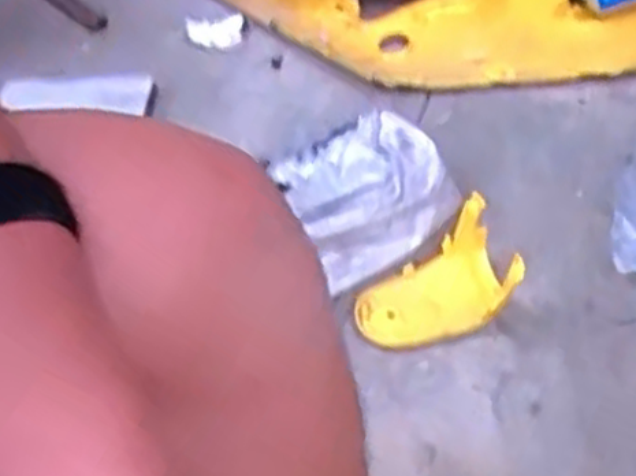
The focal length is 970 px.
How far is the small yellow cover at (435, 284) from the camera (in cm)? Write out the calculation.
Opposite edges: (354, 322), (486, 204)
Actual span ≈ 17.7 cm
Apparent span = √((486 - 354)² + (322 - 204)²) = 177 px
Depth = focal length · actual span / apparent span = 970 · 17.7 / 177 = 97.0 cm
